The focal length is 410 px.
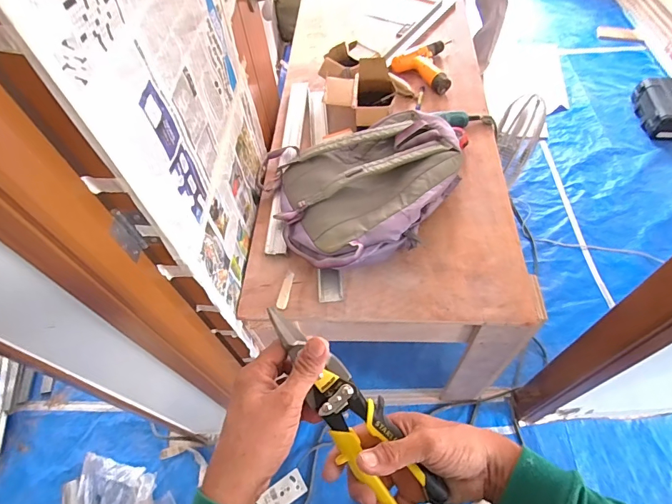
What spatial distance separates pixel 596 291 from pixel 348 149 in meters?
1.177

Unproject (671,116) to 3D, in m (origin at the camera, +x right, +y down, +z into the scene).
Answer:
(1.493, -0.604, 1.783)

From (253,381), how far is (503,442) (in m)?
0.242

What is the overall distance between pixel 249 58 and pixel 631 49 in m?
2.271

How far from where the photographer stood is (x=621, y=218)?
5.587ft

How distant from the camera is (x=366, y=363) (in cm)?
145.1

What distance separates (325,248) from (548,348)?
41.26 inches

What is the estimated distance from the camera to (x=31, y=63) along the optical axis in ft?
1.163

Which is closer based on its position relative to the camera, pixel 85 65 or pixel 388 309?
pixel 85 65

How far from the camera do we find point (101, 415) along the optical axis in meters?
1.428

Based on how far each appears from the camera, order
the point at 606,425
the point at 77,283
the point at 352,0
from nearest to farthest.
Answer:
1. the point at 77,283
2. the point at 606,425
3. the point at 352,0

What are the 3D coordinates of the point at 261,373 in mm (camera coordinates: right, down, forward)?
(-69, 112, 377)

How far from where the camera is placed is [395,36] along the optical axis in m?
1.322

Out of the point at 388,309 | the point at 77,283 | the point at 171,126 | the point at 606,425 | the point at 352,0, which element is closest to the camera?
the point at 77,283

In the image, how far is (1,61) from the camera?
35.6cm

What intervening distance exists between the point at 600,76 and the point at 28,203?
2584 millimetres

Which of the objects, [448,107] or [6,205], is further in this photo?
[448,107]

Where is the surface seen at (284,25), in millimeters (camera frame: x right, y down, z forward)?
(-284, -1261, 2278)

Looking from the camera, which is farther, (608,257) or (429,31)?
(608,257)

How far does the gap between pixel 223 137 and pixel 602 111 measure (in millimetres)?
2044

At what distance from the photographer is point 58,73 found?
374 mm

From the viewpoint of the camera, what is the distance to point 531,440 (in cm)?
128.5

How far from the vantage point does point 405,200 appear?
2.809 feet
